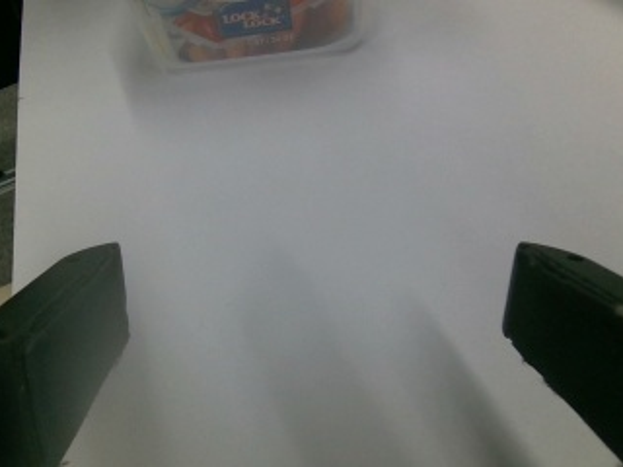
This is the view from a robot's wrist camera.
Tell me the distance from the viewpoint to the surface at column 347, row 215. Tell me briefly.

16.4 cm.

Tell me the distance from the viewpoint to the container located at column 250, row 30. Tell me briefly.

21.0 cm.

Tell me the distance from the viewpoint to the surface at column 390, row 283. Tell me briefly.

14.7 cm.

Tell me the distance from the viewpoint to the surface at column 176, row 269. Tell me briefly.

15.9 cm.

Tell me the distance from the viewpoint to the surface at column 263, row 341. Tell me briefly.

14.0 cm.

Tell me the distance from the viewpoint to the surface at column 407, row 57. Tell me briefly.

21.1 cm.

